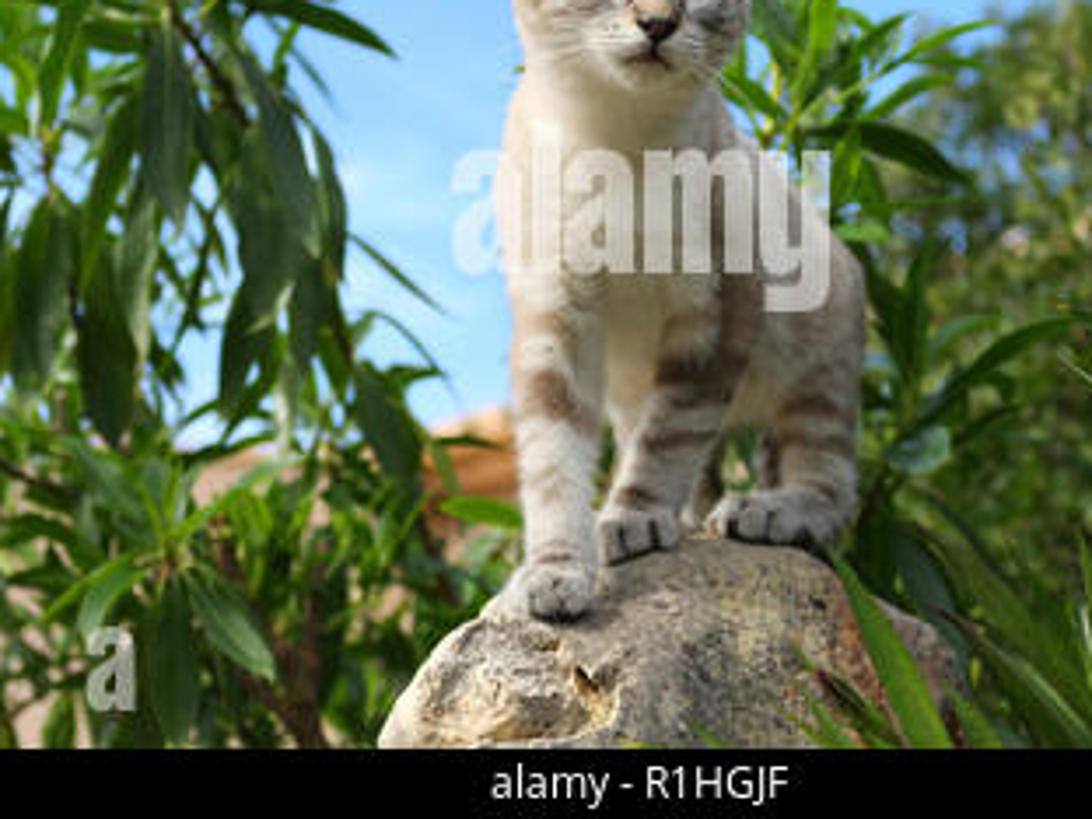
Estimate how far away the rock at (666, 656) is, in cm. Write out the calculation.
Opposite edges: (409, 681), (958, 677)
True size ≈ 19.1 cm
Size in pixels = sqrt((958 - 409)^2 + (681 - 677)^2) = 549 px
Focal length ≈ 2020 px
Depth = focal length * true size / size in pixels = 2020 * 19.1 / 549 = 70.3 cm
